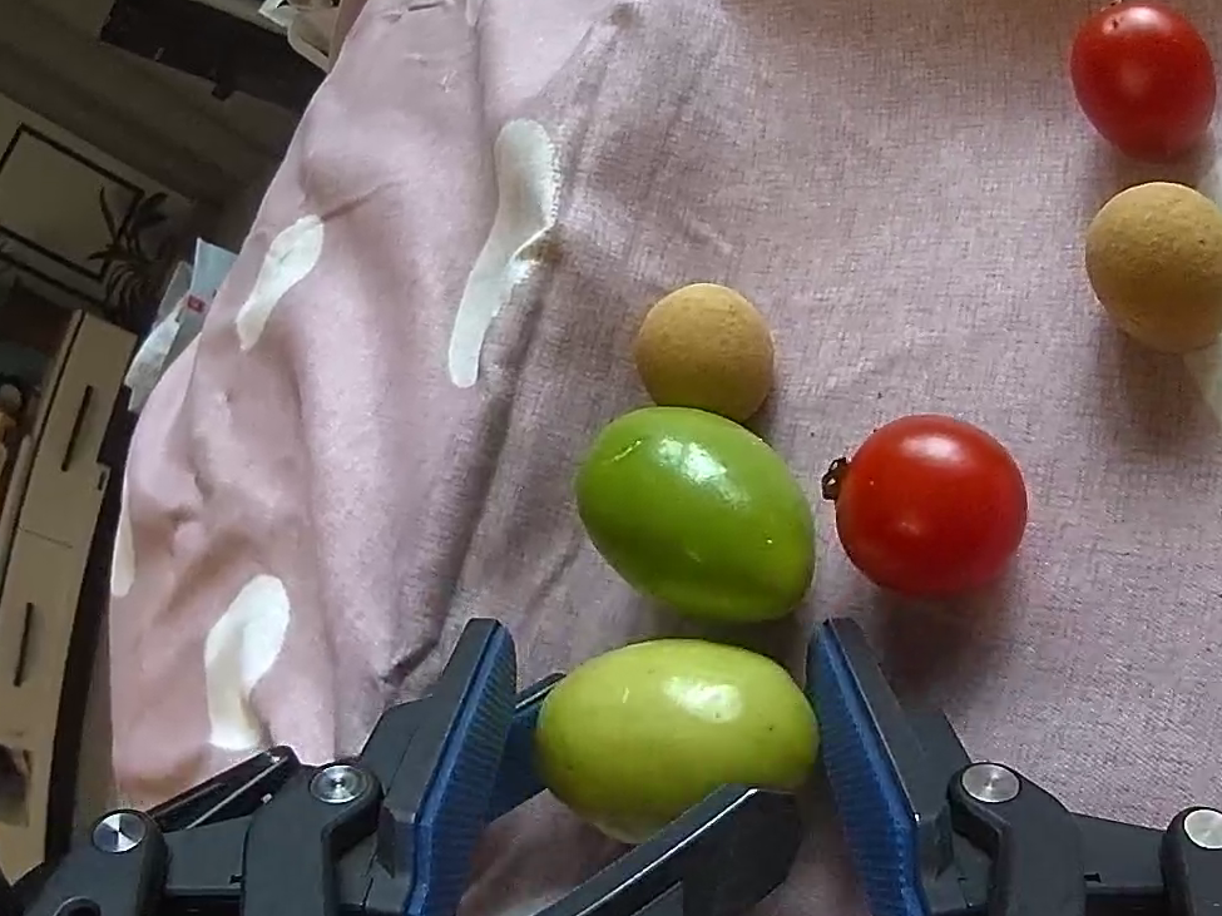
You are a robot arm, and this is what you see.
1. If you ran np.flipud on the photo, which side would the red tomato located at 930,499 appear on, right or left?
right
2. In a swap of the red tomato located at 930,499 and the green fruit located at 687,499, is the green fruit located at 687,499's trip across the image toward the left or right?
right
